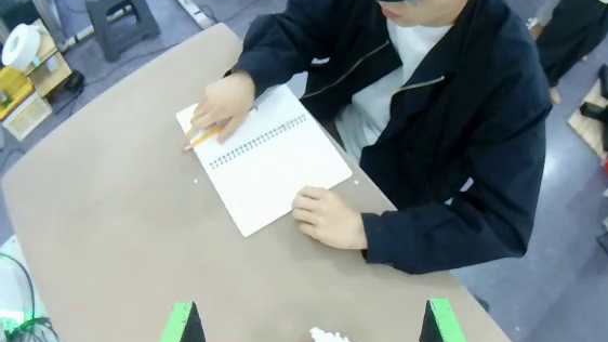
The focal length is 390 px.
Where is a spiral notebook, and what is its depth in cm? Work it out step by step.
Pixel: (279, 153)
Endpoints: (216, 190), (320, 127)
Size in the image = √((320 − 216)² + (190 − 127)²) = 122 px
Real size ≈ 21.1 cm
Distance from the camera = focal length × real size ÷ size in the image = 390 × 21.1 ÷ 122 = 67.5 cm
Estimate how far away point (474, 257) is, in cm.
57.7
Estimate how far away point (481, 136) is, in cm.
57.0
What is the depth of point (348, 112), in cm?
90.3
